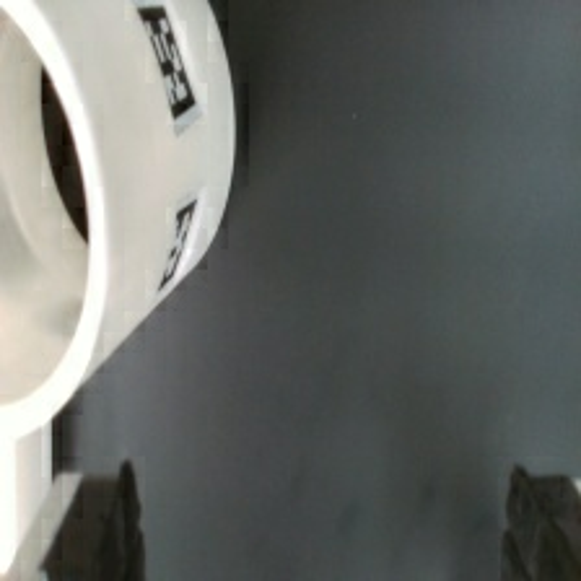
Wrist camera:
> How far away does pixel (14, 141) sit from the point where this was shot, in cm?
16.0 centimetres
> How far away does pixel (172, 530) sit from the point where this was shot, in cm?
21.9 centimetres
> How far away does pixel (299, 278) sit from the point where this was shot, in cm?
19.6 centimetres
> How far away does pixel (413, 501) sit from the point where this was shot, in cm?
21.8 centimetres
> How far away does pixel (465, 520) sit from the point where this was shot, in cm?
22.1 centimetres
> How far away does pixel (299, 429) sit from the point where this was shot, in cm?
21.0 centimetres
